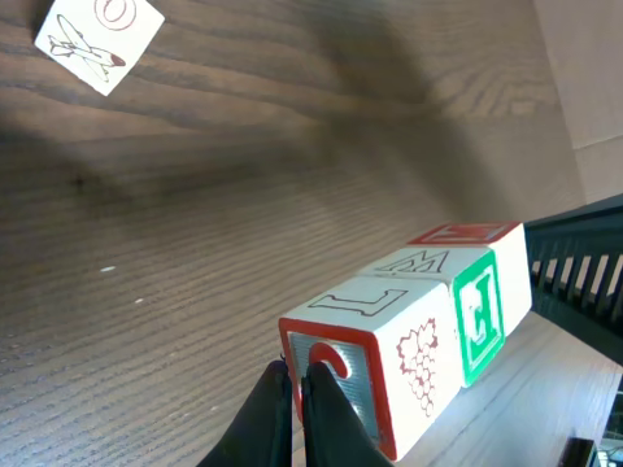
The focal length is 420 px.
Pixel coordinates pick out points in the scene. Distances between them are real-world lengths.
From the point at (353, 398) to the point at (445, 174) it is 32 centimeters.
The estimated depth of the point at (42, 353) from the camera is 14 centimeters.
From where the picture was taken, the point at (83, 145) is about 16 centimeters away.
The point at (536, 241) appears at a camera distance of 15 centimeters.
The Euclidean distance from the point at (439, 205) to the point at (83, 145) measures 28 centimeters.
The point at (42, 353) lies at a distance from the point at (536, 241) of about 18 centimeters.
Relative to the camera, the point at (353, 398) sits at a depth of 9 centimeters.
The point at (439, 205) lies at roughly 36 centimeters from the camera.
